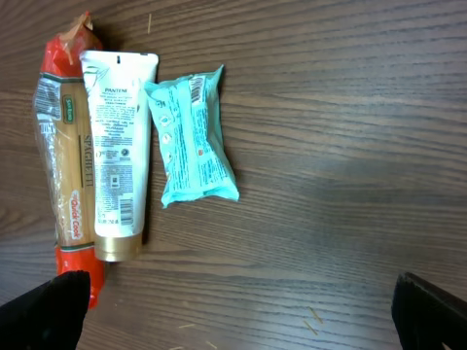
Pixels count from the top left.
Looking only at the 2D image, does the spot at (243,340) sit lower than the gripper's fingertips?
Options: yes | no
yes
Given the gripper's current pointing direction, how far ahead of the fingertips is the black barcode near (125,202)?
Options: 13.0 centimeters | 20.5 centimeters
20.5 centimeters
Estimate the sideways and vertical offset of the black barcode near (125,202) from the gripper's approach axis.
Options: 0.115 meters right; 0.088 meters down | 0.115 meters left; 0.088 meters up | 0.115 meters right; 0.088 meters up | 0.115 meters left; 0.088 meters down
0.115 meters left; 0.088 meters down
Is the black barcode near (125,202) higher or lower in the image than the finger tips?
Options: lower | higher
higher
